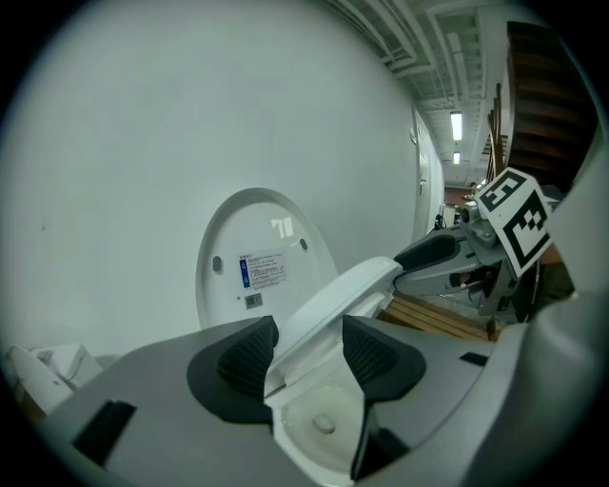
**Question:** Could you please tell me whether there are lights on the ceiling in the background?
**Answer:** Yes, there are bright lights on the ceiling in the background.

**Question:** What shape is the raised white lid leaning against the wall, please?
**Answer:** A rounded oval.

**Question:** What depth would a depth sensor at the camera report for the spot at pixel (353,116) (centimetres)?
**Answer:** ~63.4 cm

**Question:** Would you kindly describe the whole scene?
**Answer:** A gripper with dark ribbed fingertips is positioned over a white toilet, with its lid raised against a plain white wall and its seat partly lifted. Another gripper carrying a black-and-white patterned marker reaches in from the right. Behind it, the room stretches back beneath a ceiling with exposed pipes and bright lights.

